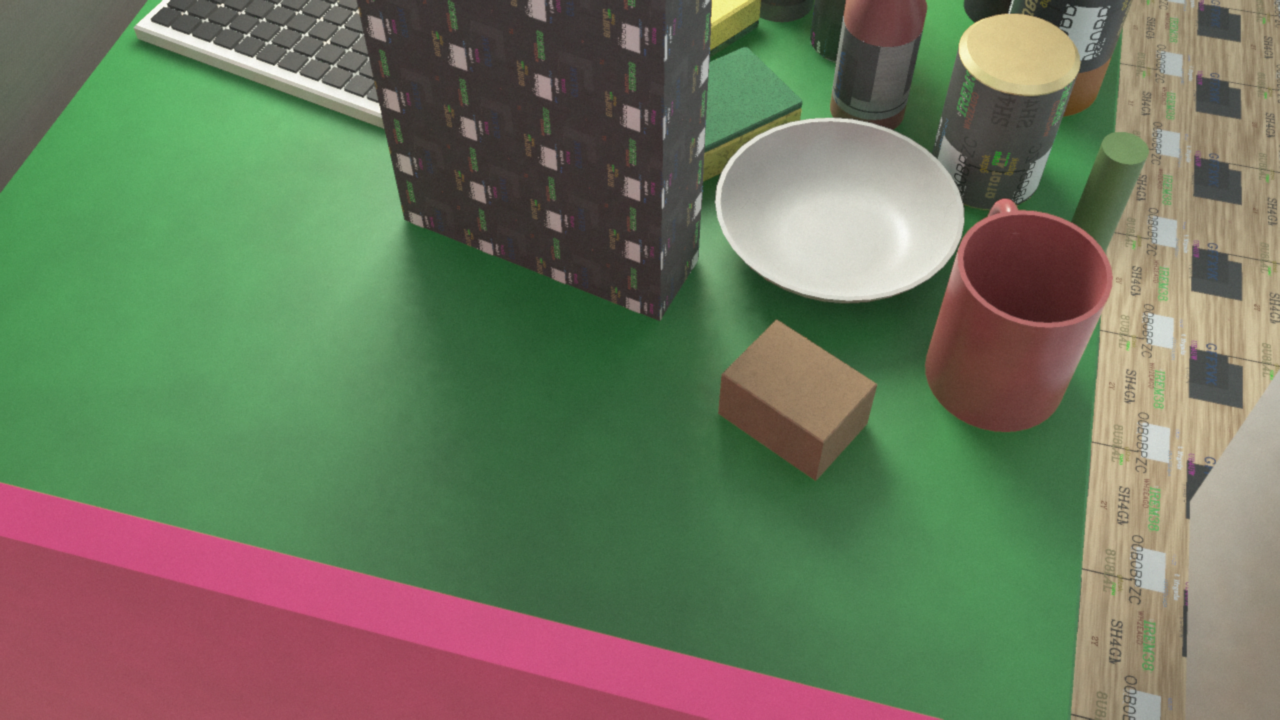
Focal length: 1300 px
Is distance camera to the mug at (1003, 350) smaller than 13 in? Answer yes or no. No.
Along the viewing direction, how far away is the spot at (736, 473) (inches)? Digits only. 29.5
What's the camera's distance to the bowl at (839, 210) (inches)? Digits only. 34.0
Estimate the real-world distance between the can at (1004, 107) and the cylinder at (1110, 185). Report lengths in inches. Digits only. 3.1
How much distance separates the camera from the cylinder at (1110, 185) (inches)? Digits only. 31.0
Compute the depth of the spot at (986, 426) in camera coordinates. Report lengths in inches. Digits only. 30.1
